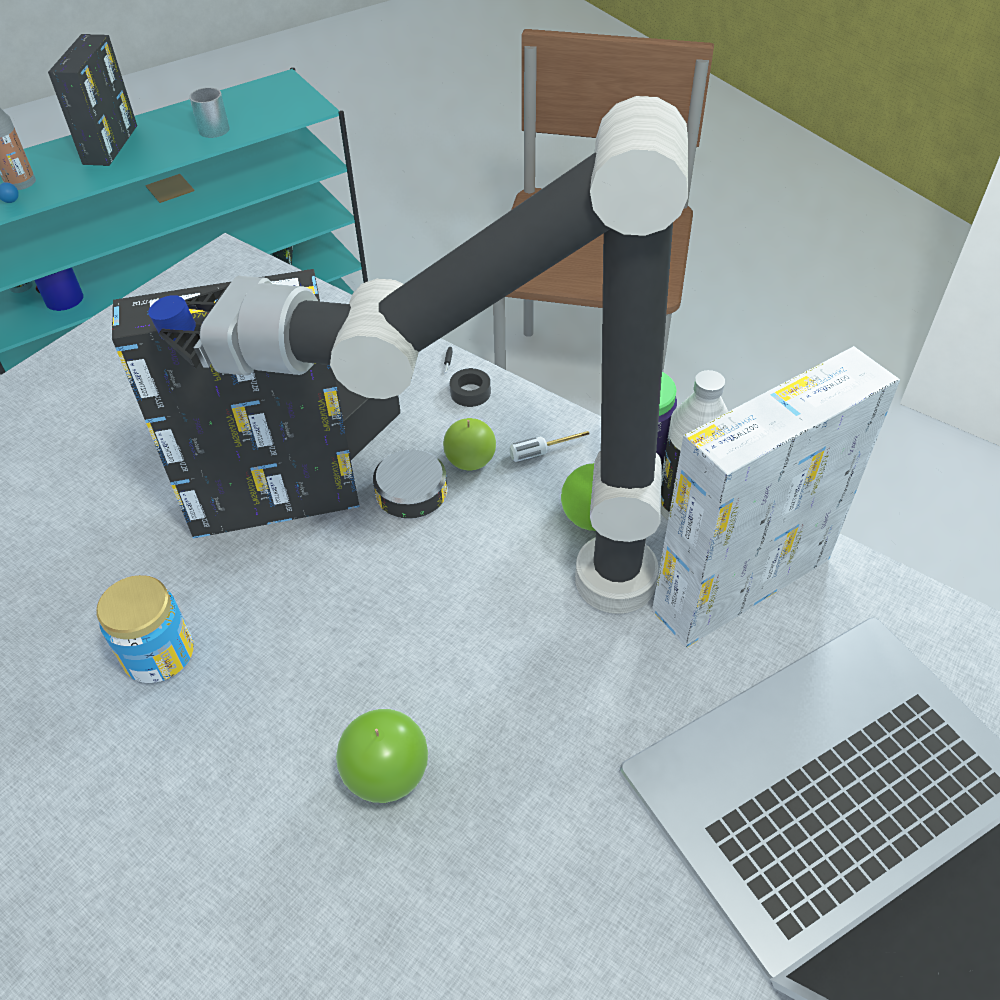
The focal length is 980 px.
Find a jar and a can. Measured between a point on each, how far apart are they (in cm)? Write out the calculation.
Jar: pixel (145, 628), depth ≈ 93.0 cm
Can: pixel (410, 484), depth ≈ 112.1 cm
Difference across the image ≈ 27.3 cm
Depth difference = 112.1 - 93.0 = 19.1 cm
Distance = sqrt(difference across the image^2 + depth difference^2) = sqrt(27.3^2 + 19.1^2) = 33.3 cm
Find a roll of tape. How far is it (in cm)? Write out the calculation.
Pixel: (470, 395)
Edges: (450, 387), (490, 387)
Apparent span = 490 - 450 = 40 px
True span ≈ 5.1 cm
Depth = focal length * true span / apparent span = 980 * 5.1 / 40 = 125.0 cm
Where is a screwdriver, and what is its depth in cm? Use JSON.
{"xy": [536, 447], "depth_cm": 117.7}
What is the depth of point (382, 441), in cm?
121.5
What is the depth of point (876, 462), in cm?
245.4
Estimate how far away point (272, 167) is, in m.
2.34
